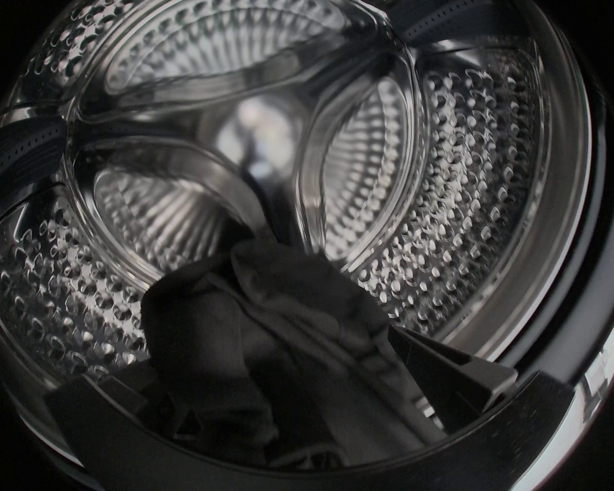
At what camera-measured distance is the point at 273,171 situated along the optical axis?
0.510 ft

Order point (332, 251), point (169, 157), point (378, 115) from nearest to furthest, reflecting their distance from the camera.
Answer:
1. point (169, 157)
2. point (378, 115)
3. point (332, 251)

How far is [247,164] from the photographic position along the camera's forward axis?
5.70 inches

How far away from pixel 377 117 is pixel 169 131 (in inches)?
9.59

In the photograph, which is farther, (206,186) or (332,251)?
(332,251)

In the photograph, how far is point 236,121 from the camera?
12.0 cm

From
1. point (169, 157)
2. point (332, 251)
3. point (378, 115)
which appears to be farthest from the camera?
point (332, 251)

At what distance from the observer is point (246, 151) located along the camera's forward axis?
138 mm

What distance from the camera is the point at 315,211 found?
19.6cm

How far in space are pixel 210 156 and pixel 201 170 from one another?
0.016 metres

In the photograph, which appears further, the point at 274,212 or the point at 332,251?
the point at 332,251

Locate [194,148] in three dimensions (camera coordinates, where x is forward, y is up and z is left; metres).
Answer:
(0.121, 0.089, 0.102)

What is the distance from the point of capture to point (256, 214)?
6.84 inches

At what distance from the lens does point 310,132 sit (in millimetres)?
146

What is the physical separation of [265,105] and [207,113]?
0.172 ft

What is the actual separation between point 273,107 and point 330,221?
0.521 ft

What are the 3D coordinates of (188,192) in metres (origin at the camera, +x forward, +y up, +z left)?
(0.147, 0.055, 0.123)

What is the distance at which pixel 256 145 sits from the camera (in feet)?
0.452

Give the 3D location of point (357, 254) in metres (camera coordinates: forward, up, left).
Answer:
(0.279, -0.017, -0.086)

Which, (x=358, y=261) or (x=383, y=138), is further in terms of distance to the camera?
(x=358, y=261)

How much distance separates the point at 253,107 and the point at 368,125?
5.81 inches

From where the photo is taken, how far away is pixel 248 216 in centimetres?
17.2
